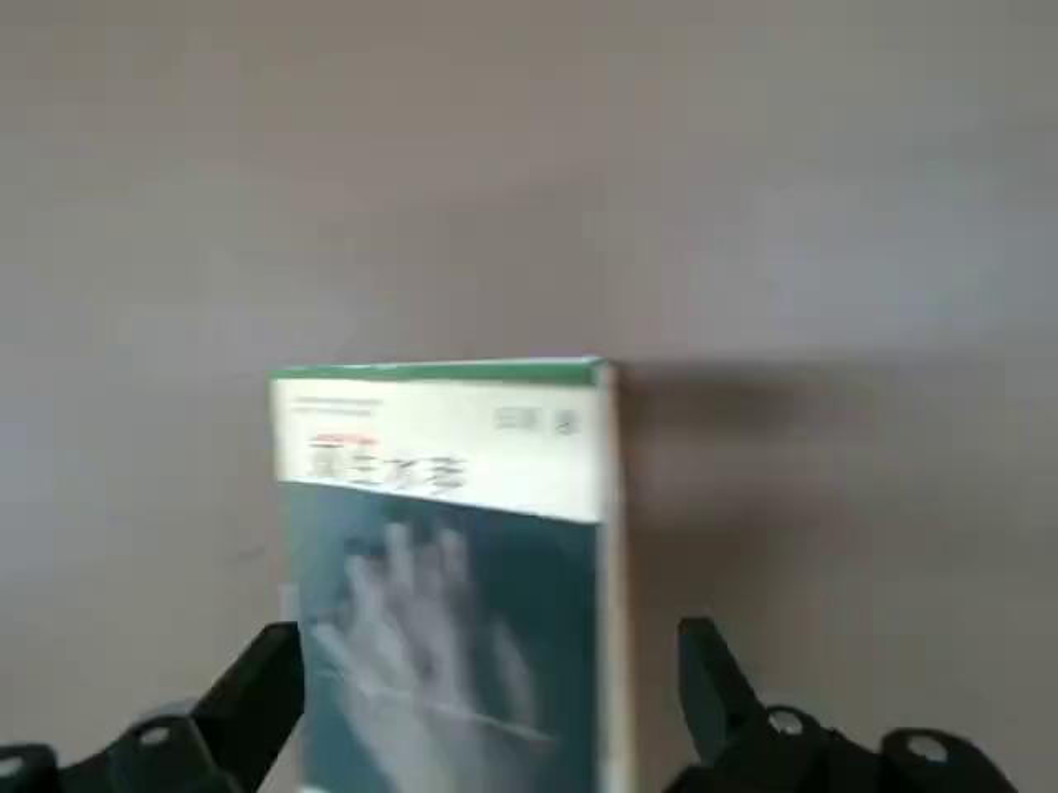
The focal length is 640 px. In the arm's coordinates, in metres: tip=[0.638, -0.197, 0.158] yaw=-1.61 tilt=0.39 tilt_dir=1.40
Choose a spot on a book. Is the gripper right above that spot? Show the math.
Book: at (450, 491)
Going straight down, the gripper lands at: (603, 528)
Offset right in the picture ≈ -0.067 m
Offset up in the picture ≈ 0.008 m
Picture right, in the arm's axes = (cos(yaw), sin(yaw)) = (cos(-1.61), sin(-1.61)) = (-0.039, -0.999)
Picture up, in the arm's axes = (-sin(yaw), cos(yaw)) = (0.999, -0.039)
Move = offset right × picture right + offset up × picture up = -0.067 × (-0.039, -0.999) + 0.008 × (0.999, -0.039) = (0.011, 0.067) m
Target = tip + move = (0.638, -0.197) + (0.011, 0.067) = (0.649, -0.130) m
Length of the move = √(0.011² + 0.067²) = 0.068 m
Lined up (within 0.02 m)? 0.068 ≥ 0.02, so no
